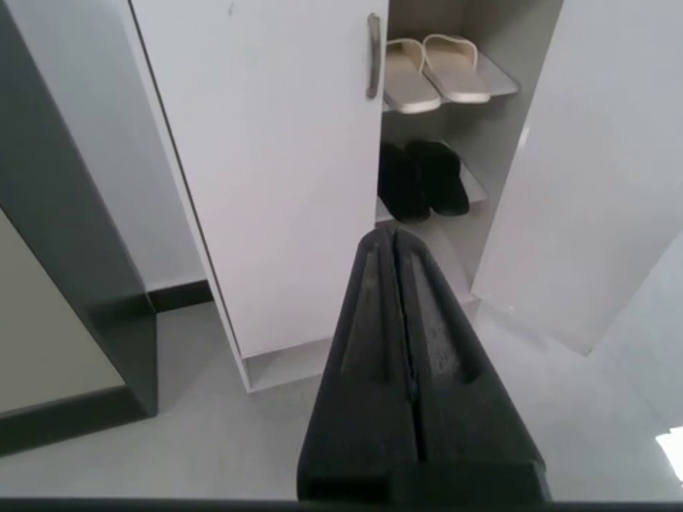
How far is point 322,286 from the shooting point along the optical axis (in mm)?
728

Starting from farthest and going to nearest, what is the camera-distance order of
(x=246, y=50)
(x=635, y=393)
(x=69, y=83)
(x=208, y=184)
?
(x=635, y=393) → (x=69, y=83) → (x=208, y=184) → (x=246, y=50)

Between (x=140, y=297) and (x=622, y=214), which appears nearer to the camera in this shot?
(x=622, y=214)

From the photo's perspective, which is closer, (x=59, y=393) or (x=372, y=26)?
(x=372, y=26)

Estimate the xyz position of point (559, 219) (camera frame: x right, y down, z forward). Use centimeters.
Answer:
(32.8, -5.4, 68.9)

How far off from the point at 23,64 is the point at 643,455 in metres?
1.15

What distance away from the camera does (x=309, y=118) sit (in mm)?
520

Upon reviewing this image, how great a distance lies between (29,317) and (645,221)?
82.4 centimetres

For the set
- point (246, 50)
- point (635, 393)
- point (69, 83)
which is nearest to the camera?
point (246, 50)

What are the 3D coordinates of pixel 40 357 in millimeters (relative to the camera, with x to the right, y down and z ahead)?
(-424, 144, 660)

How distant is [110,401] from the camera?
30.72 inches

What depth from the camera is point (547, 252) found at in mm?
732

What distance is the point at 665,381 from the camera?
911 millimetres

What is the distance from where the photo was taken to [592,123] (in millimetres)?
587

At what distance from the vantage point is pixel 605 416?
2.837 feet

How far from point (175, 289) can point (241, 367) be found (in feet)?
0.88

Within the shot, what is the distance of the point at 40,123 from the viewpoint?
616 mm

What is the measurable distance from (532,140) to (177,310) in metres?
0.78

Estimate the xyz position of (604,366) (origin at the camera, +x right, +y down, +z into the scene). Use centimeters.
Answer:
(54.0, 22.7, 93.3)

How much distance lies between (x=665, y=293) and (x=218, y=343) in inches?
39.79

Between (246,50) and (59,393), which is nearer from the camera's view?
(246,50)

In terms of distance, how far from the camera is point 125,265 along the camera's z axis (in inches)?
34.68

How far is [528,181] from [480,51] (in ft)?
0.71
